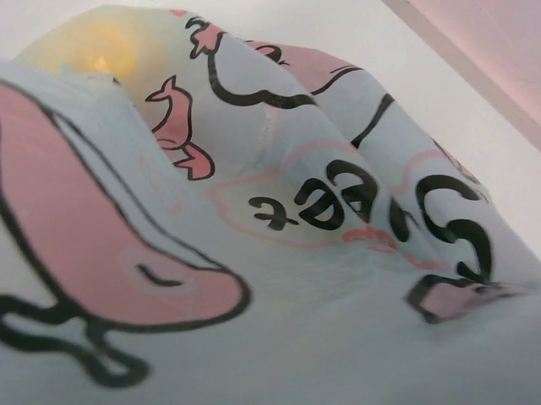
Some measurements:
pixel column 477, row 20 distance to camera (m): 0.263
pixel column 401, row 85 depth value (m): 0.284
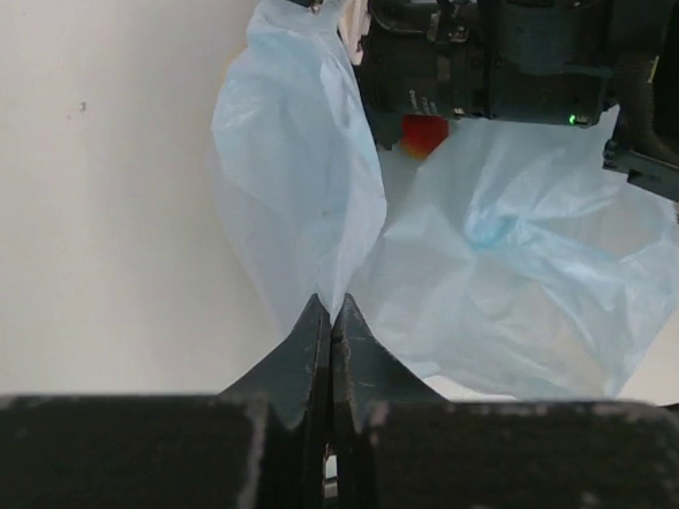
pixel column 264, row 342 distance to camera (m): 0.411
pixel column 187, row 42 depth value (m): 0.421
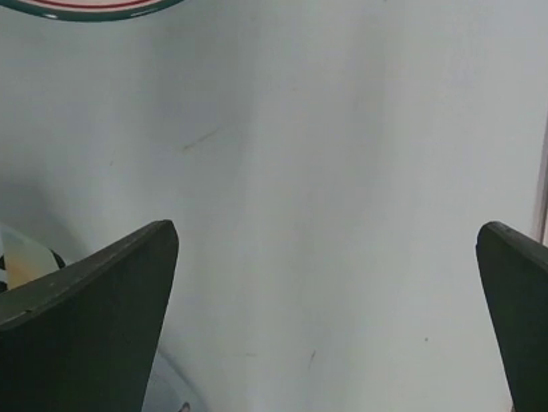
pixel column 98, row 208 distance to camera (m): 0.294
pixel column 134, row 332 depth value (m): 0.121
